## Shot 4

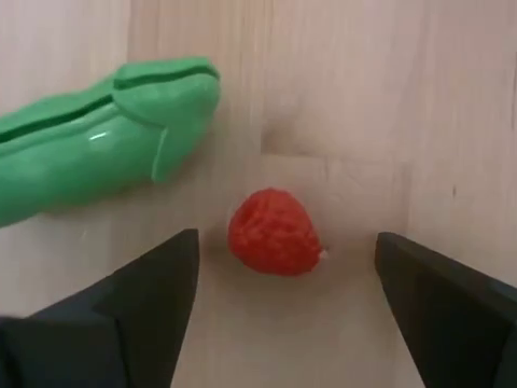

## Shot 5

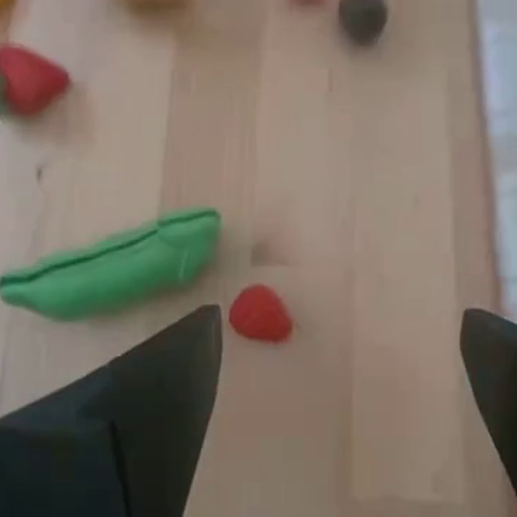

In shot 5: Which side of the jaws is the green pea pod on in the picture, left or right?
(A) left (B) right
(A) left
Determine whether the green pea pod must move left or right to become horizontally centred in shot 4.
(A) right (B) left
(A) right
